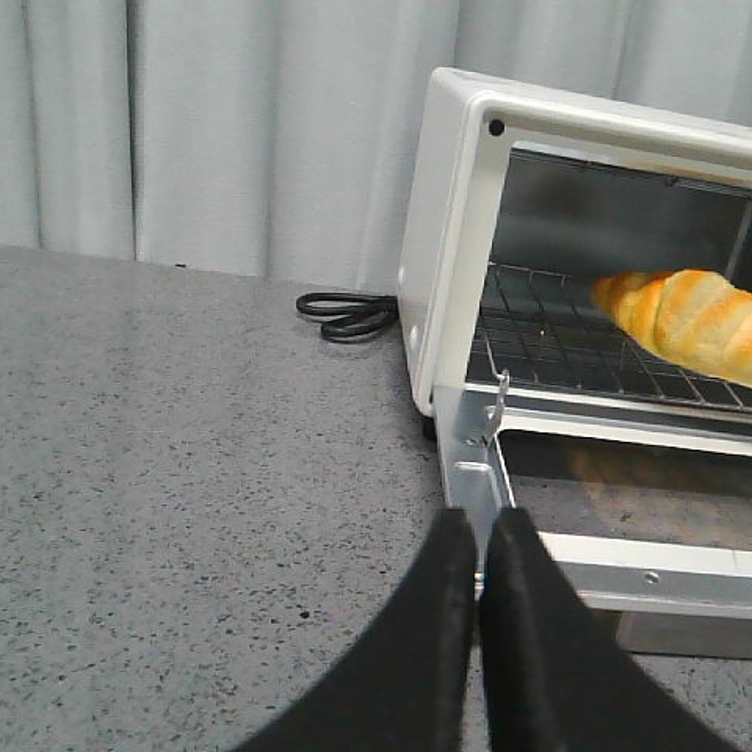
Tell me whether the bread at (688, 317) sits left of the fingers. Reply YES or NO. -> NO
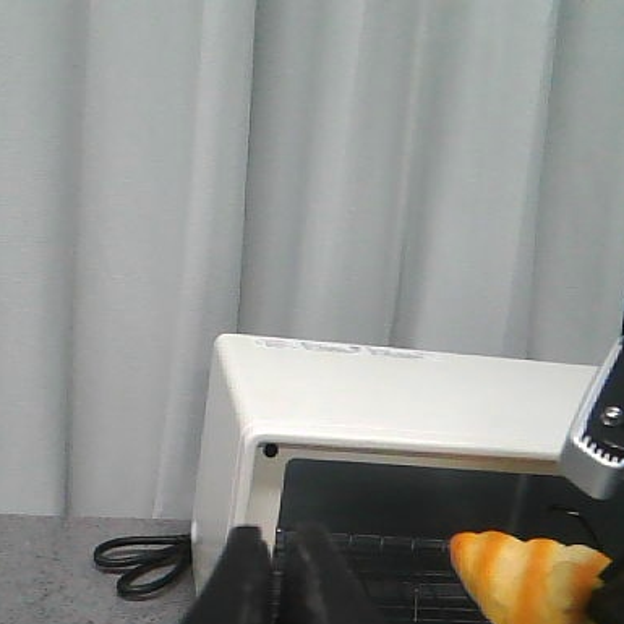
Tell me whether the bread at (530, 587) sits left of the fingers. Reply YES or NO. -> NO
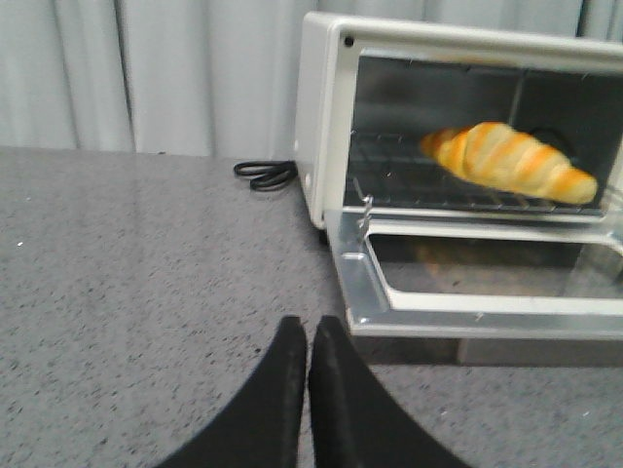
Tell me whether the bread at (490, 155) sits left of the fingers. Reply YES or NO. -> NO
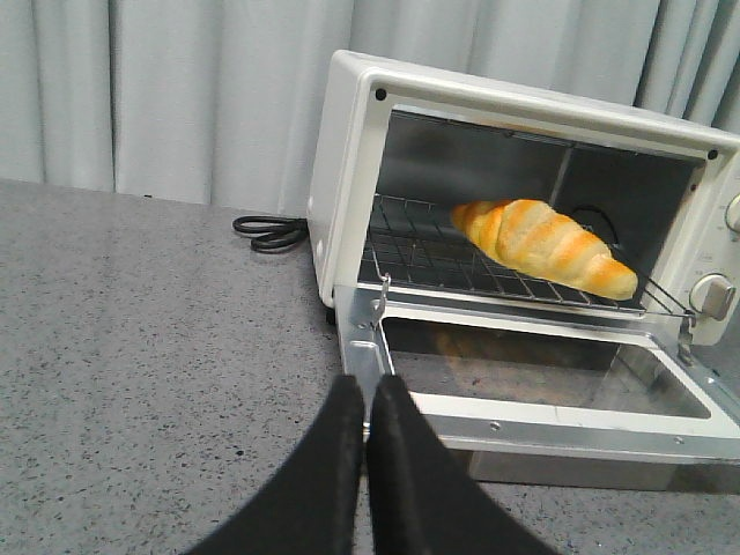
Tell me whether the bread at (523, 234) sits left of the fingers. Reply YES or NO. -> NO
